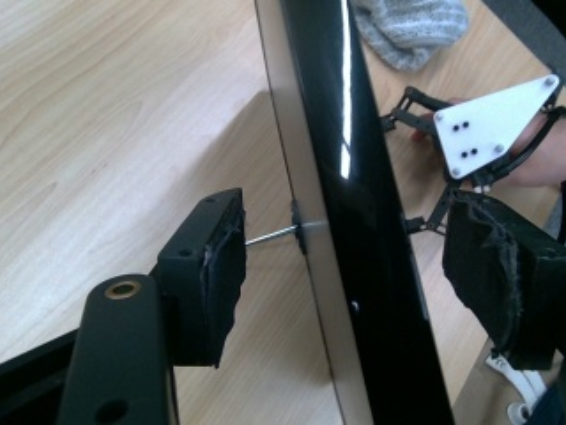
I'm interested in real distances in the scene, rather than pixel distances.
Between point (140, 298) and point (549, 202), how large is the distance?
50.7 cm

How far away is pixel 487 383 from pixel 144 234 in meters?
0.38

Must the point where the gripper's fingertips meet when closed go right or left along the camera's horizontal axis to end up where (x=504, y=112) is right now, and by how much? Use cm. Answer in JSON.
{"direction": "right", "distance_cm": 14.1}

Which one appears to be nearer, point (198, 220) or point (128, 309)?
point (128, 309)

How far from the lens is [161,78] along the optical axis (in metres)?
0.36

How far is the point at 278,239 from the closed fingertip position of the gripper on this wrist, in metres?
0.25

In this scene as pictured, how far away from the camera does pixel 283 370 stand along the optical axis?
13.30 inches

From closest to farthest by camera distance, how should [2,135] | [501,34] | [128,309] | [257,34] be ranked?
[128,309] < [2,135] < [257,34] < [501,34]

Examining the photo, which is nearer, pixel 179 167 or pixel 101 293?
pixel 101 293

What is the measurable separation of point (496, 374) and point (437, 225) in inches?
7.63

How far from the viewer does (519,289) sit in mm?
70

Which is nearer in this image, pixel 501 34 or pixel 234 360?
pixel 234 360

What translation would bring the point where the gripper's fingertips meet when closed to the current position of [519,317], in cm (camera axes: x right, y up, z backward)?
(2.8, -1.8, 4.1)

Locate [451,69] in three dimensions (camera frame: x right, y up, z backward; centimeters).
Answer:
(20.1, 16.9, -44.2)

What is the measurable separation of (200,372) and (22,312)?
5.59 inches

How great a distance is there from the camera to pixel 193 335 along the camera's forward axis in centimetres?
7.7

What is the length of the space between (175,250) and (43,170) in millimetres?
300

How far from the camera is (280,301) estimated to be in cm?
34.7

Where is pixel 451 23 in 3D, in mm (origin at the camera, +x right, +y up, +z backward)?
(171, 191, -376)

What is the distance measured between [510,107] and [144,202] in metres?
0.30

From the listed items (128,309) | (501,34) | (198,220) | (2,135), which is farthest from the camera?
(501,34)

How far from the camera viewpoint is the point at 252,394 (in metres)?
0.33

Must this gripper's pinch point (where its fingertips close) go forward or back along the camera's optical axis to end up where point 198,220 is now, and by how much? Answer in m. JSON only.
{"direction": "back", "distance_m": 0.021}

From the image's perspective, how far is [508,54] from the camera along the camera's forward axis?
470 mm

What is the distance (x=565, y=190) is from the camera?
1.394 feet

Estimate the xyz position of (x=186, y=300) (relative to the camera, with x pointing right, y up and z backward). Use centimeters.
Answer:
(-1.8, -1.7, -7.5)

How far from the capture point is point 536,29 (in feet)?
3.85
